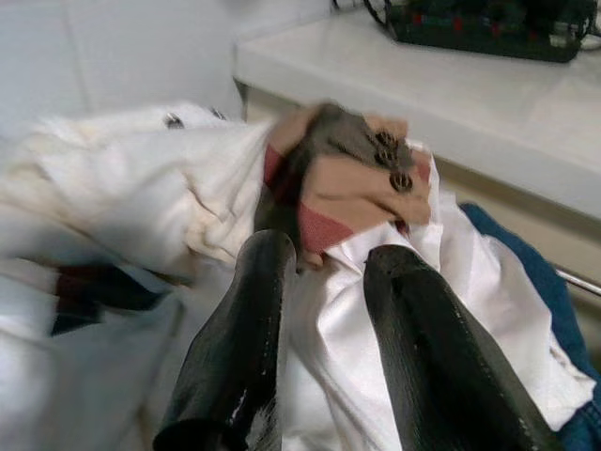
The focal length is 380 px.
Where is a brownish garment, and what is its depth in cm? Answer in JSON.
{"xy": [329, 192], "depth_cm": 15.1}
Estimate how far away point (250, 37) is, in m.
0.378
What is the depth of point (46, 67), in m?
0.216
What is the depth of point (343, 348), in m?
0.150
